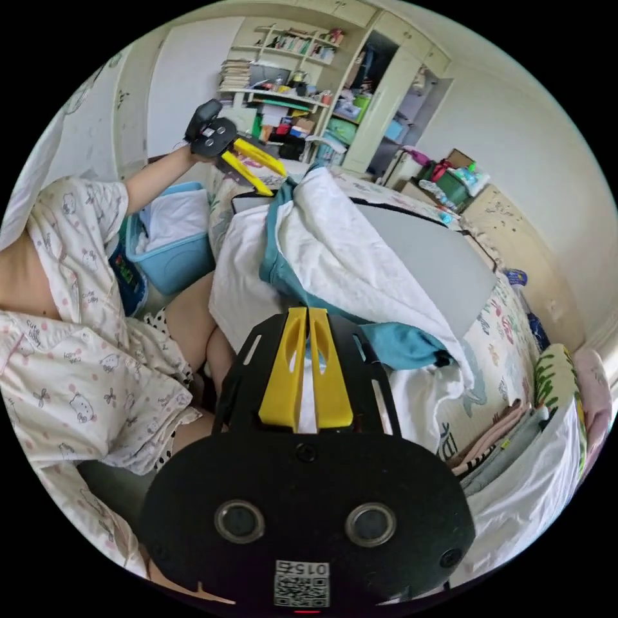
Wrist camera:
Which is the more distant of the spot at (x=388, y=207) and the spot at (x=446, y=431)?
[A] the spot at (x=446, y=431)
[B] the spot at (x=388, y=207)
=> [B]
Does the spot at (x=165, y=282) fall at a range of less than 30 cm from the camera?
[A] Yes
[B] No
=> [B]
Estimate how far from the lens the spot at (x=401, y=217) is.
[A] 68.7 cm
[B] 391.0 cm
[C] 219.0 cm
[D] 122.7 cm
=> [A]
